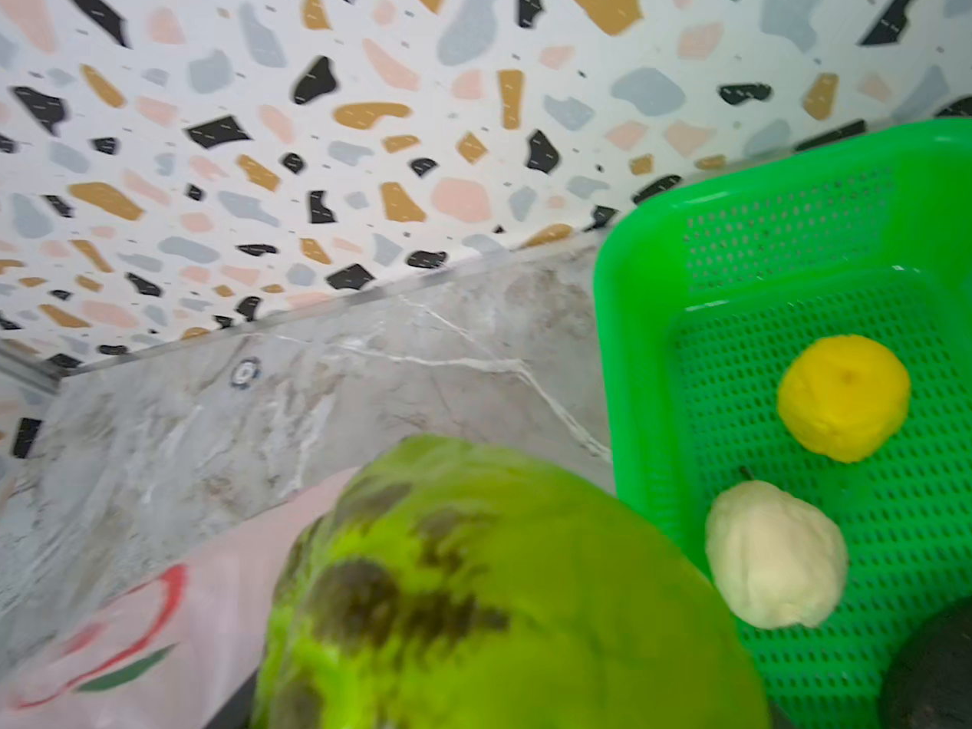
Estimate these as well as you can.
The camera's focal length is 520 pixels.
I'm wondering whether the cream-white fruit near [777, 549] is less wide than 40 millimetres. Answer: Nope.
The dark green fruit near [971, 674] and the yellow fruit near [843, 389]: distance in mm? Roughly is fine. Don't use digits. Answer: One hundred thirty-seven millimetres.
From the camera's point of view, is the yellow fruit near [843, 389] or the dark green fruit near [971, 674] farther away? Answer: The yellow fruit.
